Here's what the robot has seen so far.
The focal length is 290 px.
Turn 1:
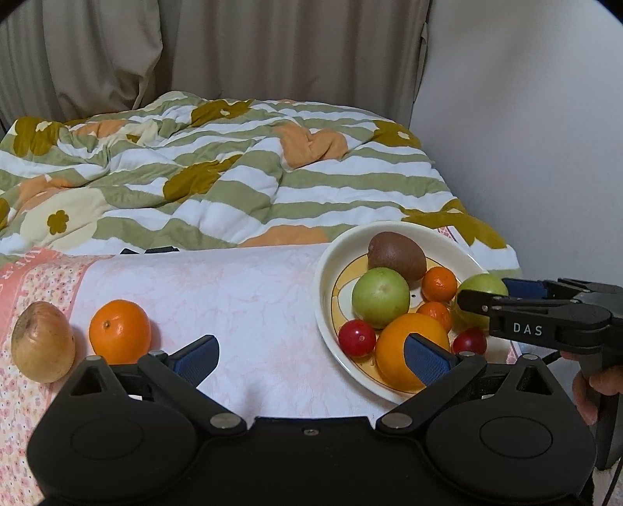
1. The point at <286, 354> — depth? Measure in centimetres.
The distance between the lens and the point at <286, 354> is 23.7 cm.
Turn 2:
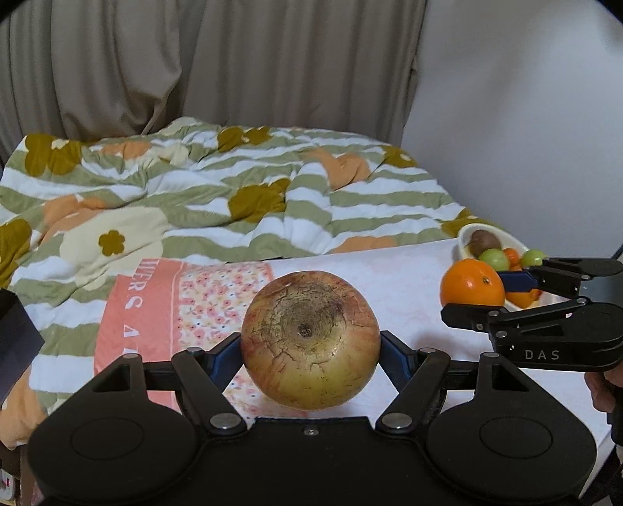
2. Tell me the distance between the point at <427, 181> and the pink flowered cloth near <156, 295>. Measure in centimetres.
The distance of the point at <427, 181> from the pink flowered cloth near <156, 295> is about 97.0 cm.
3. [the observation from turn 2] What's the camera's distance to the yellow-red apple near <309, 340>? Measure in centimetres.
From where the picture was taken, the yellow-red apple near <309, 340> is about 12.0 cm away.
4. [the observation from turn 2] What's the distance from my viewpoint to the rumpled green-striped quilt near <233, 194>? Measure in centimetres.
Along the camera's viewing axis, the rumpled green-striped quilt near <233, 194> is 74.1 cm out.
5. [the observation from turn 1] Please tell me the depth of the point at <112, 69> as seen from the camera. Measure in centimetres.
The depth at the point at <112, 69> is 76.9 cm.
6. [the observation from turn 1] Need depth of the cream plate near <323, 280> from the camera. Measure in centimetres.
The camera sees the cream plate near <323, 280> at a depth of 25.4 cm.
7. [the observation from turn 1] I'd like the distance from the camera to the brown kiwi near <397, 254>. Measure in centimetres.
The camera is separated from the brown kiwi near <397, 254> by 26.6 cm.
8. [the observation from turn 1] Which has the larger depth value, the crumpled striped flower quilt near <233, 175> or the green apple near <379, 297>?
Checking the crumpled striped flower quilt near <233, 175> against the green apple near <379, 297>, the farther from the camera turns out to be the crumpled striped flower quilt.
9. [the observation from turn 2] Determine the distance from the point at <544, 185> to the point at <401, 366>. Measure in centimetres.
As the crow flies, the point at <544, 185> to the point at <401, 366> is 98.2 cm.
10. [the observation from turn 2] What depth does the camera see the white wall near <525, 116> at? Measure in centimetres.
The estimated depth of the white wall near <525, 116> from the camera is 68.2 cm.
